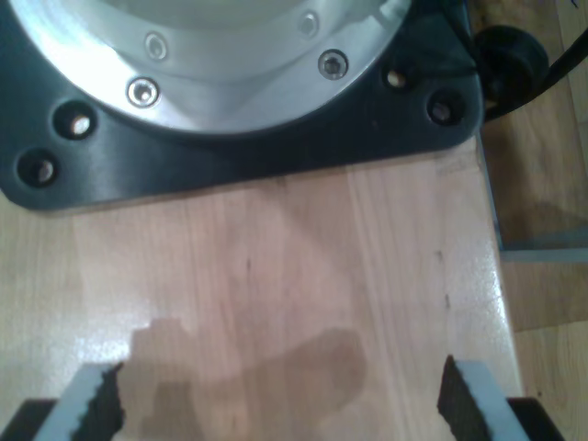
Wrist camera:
Operator: Estimate the real-world distance between the spot at pixel x=180, y=349 and the black base plate seen at x=231, y=175. Give it in centimeters. Return JSON.
Robot: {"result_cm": 5.6}
Operator: Estimate the camera's range to the spot at pixel x=494, y=417. Give it in centimeters. Return JSON.
Robot: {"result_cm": 10.4}
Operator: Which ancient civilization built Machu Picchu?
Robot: The Inca
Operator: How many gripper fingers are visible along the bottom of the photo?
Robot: Two
Operator: What's the camera depth reading for the black base plate seen at x=231, y=175 (centimeters)? Return JSON.
Robot: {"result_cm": 15.4}
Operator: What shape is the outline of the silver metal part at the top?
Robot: Round
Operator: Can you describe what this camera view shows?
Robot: The view looks down at a light wooden surface with a black plate on it, and a round silver metal part is bolted to the plate. Two gripper fingertips show at the bottom corners, and shadows fall across the wood. A black cable and some wooden flooring can be seen on the right.
